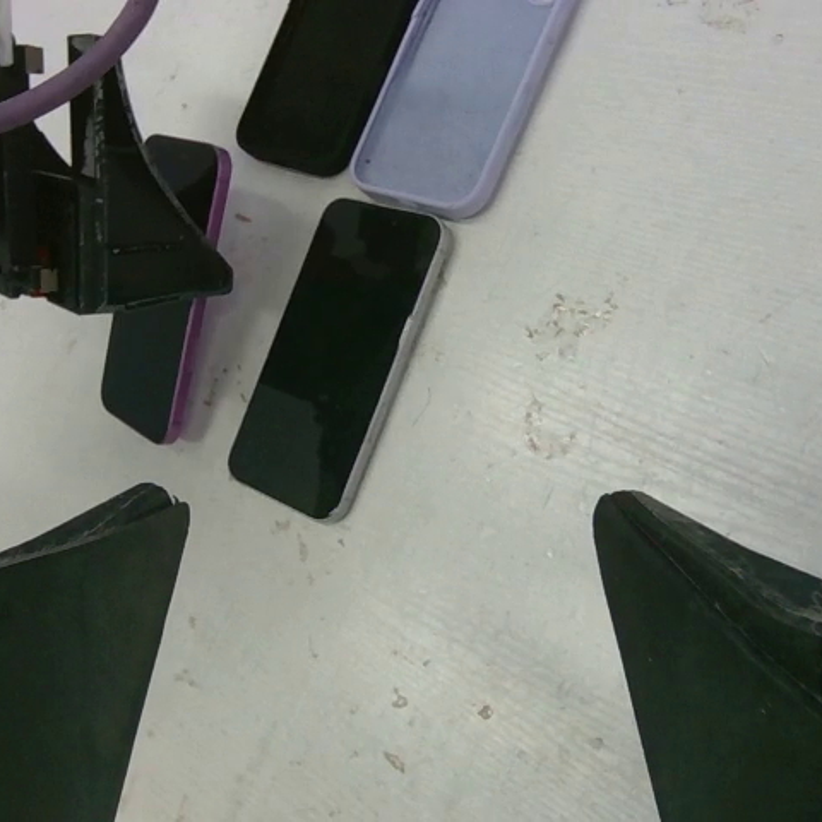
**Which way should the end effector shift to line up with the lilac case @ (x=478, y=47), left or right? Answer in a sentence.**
In this image, the lilac case @ (x=478, y=47) sits on the gripper's right.

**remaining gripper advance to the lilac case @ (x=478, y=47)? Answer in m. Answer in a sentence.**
Counting only the direction the gripper points, the lilac case @ (x=478, y=47) is ahead of the jaw tips by 0.274 metres.

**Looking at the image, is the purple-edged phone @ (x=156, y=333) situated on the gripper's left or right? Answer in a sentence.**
Relative to the gripper, the purple-edged phone @ (x=156, y=333) is on the left.

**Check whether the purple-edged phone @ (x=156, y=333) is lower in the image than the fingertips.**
No.

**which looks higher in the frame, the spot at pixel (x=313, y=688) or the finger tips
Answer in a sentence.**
The finger tips are higher in the frame.

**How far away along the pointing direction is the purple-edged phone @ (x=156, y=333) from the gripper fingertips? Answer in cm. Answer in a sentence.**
The forward offset of the purple-edged phone @ (x=156, y=333) from the gripper's fingertips along the approach axis is 19.1 centimetres.

